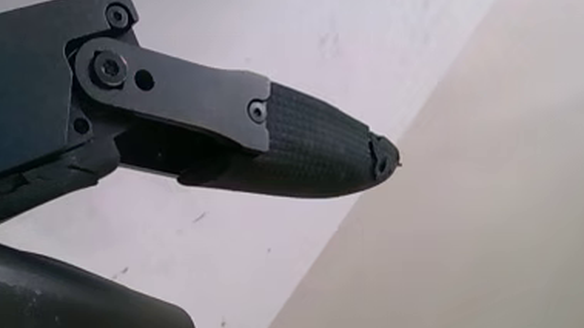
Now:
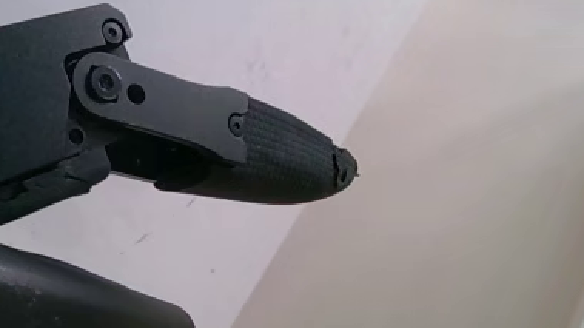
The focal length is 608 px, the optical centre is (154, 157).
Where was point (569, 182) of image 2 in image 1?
out of view
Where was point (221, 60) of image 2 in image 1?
[291, 35]
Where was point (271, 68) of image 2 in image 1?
[344, 43]
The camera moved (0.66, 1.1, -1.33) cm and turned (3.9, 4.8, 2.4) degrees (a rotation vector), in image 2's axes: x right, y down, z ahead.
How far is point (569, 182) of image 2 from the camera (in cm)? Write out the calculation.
Same point in image 1: out of view, so can't triangulate
Estimated depth ≈ 50.6 cm
